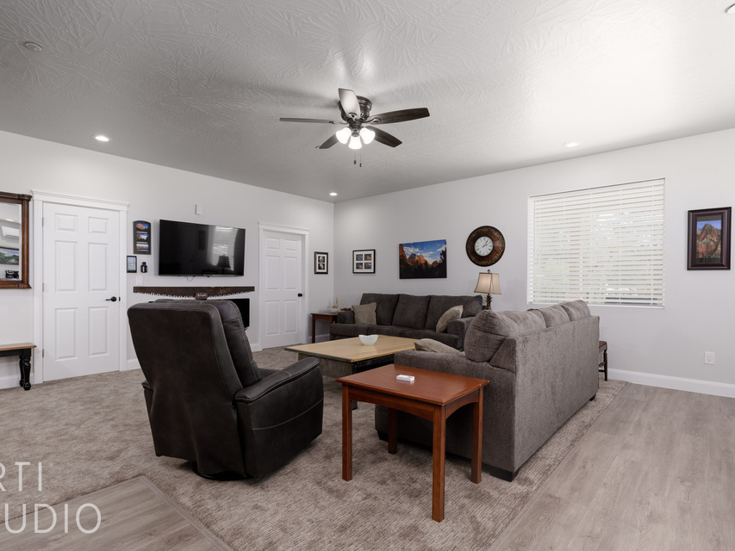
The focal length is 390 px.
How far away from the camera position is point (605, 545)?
169 centimetres

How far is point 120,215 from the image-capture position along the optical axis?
4.79m

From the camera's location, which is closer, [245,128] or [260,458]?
[260,458]

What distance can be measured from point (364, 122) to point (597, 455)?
114 inches

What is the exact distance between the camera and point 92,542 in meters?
1.65

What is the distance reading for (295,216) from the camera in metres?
6.87

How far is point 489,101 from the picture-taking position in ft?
10.9

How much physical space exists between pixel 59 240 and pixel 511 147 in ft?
17.1

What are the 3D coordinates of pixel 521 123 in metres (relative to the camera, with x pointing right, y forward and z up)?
(1.46, 3.79, 1.45)

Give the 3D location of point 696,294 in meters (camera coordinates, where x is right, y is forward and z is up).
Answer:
(3.40, 4.15, -0.20)

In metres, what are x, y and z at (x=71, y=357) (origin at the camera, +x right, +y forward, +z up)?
(-3.42, 4.40, -0.95)

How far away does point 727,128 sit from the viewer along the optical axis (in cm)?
398

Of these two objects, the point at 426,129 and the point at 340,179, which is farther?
the point at 340,179

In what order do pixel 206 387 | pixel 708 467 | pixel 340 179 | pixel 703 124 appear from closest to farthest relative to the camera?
pixel 206 387
pixel 708 467
pixel 703 124
pixel 340 179

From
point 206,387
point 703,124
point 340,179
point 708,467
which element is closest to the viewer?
point 206,387

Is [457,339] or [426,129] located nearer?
[426,129]

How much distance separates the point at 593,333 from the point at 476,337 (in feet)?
6.25

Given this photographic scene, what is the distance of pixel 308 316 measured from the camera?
7044 millimetres

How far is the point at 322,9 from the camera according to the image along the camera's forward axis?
7.19 feet

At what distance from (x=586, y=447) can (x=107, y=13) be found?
4019 millimetres

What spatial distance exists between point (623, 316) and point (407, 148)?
3.14m

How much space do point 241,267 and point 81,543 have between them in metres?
4.55

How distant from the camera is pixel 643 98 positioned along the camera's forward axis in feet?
10.8
